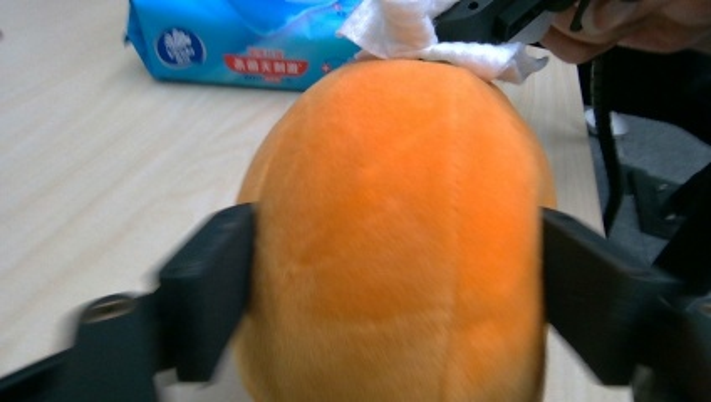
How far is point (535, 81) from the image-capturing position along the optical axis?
340 mm

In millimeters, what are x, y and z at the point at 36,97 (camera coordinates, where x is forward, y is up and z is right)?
(262, 75, -232)

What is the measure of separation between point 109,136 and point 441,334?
0.854 feet

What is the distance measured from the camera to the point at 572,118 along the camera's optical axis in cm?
30.4

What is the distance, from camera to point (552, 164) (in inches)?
10.31

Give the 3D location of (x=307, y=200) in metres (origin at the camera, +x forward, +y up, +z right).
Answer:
(0.079, 0.000, -0.010)

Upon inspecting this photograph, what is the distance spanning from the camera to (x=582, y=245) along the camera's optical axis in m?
0.075

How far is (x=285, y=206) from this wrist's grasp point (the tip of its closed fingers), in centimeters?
4.1

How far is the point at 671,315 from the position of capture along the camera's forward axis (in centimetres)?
6.2

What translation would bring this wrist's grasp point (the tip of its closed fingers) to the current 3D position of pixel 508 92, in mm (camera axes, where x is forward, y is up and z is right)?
(209, 104, 127)

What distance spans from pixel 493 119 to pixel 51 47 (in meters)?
0.385

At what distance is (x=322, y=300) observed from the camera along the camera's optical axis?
72mm

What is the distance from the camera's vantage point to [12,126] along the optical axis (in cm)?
24.1

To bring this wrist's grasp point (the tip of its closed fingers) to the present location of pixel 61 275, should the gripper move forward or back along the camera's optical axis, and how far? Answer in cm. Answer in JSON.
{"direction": "forward", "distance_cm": 6.1}

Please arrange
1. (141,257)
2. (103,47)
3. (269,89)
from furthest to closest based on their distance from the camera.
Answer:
(103,47) → (269,89) → (141,257)

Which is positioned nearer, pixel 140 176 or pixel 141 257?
pixel 141 257

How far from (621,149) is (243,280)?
64.61 inches

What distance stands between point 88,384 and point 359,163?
56mm

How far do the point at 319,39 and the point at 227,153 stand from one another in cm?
10.4

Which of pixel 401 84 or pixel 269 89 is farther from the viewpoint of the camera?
pixel 269 89

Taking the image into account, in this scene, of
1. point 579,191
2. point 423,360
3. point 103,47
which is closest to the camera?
point 423,360

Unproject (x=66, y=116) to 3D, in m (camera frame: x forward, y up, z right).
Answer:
(0.252, 0.059, -0.202)

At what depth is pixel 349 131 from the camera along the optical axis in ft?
0.260

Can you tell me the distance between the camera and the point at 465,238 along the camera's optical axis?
72 millimetres

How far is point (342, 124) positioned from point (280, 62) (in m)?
0.214

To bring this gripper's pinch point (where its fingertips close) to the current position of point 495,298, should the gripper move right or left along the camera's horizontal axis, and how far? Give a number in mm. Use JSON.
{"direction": "right", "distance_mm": 18}

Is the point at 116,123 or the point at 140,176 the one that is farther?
the point at 116,123
